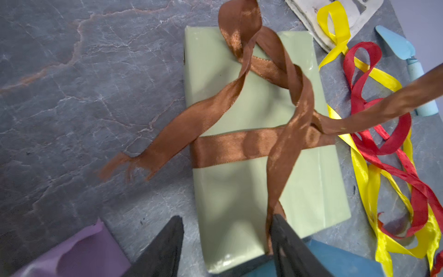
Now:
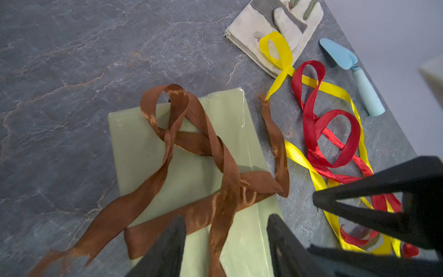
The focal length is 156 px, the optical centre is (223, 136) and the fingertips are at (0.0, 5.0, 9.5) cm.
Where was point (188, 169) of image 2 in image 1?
[255, 97]
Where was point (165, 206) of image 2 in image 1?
[232, 126]
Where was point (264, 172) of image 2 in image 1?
[328, 117]
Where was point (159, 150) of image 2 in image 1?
[230, 71]
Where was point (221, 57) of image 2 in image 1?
[277, 19]
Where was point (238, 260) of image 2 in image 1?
[297, 201]
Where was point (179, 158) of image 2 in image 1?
[247, 84]
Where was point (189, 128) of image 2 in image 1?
[260, 57]
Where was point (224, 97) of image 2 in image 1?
[293, 38]
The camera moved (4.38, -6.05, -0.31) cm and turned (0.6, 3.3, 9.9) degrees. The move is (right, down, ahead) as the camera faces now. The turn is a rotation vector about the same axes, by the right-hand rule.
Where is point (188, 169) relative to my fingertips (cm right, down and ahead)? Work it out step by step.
Match in image 1: (255, 97)
Lens distortion: small
Without the rotation = (255, 97) rotated by (-0.6, -3.3, -9.9) degrees = (239, 95)
Shift in y = 95 - 169 = -74 px
Pixels from centre = 95 - 136 = -41 px
Depth = (focal length · move down - pixels from centre · move ahead) / shift = (156 · (-6.05) - (-41) · (-0.31)) / (-74) = (-943.8 - 12.71) / (-74) = -956.51 / (-74) = 12.9 cm
Right of the camera = (x - centre x) · depth / focal length = (188 - 223) · 12.9 / 156 = -2.9 cm
Down from the camera = (y - centre y) · depth / focal length = (169 - 136) · 12.9 / 156 = 2.7 cm
Offset = (right, down, depth) - fingertips = (-2.9, 2.7, 12.9) - (0.0, 5.0, 9.5) = (-2.9, -2.3, 3.4) cm
If I closed now, would that point be between the fingertips? no
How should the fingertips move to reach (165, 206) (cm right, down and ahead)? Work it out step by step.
Match in image 1: (232, 126)
Lens distortion: small
Without the rotation = (232, 126) rotated by (-0.6, -3.3, -9.9) degrees = (221, 127)
Shift in y = 127 - 206 = -79 px
Pixels from centre = 127 - 136 = -9 px
Depth = (focal length · move down - pixels from centre · move ahead) / shift = (156 · (-6.05) - (-9) · (-0.31)) / (-79) = (-943.8 - 2.79) / (-79) = -946.59 / (-79) = 12.0 cm
Right of the camera ≈ -4.5 cm
Down from the camera ≈ 5.1 cm
Offset = (right, down, depth) - fingertips = (-4.5, 5.1, 12.0) - (0.0, 5.0, 9.5) = (-4.5, 0.1, 2.5) cm
If I closed now, would that point be between the fingertips? no
